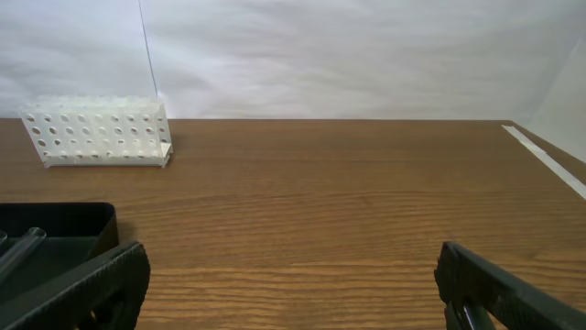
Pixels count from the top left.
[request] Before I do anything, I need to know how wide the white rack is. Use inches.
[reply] Around 4.0 in, I'd say.
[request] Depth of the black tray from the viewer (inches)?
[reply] Its depth is about 12.6 in.
